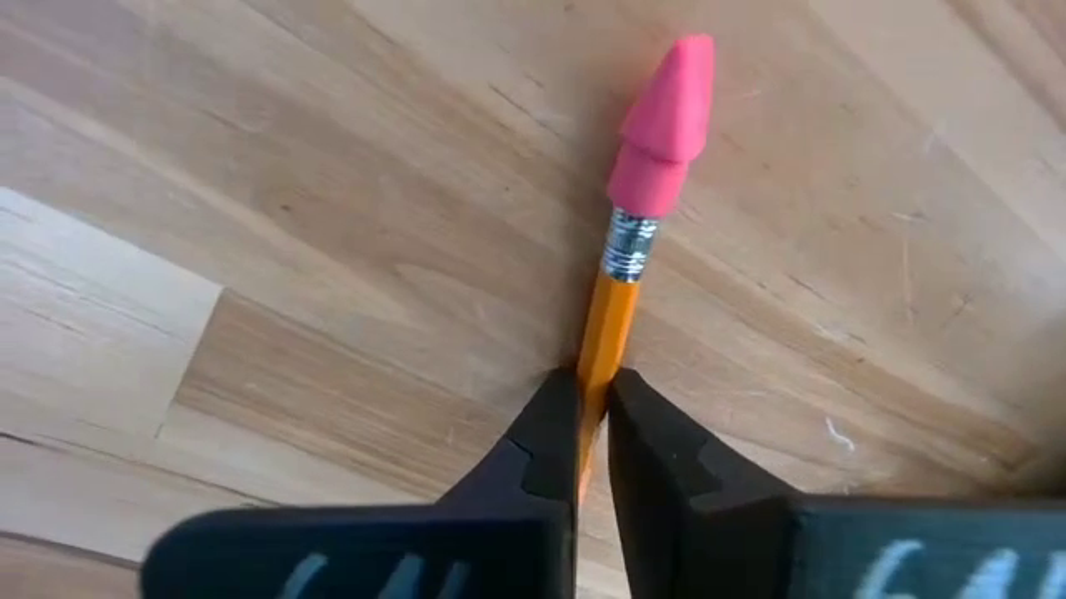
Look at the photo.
- Quick check: width of the pink eraser cap? (in cm)
- 1.1 centimetres.
- What's the distance from my viewpoint to the pink eraser cap? (in cm)
- 7.4 centimetres.
- Length of the pink eraser cap? (in cm)
- 2.6 centimetres.
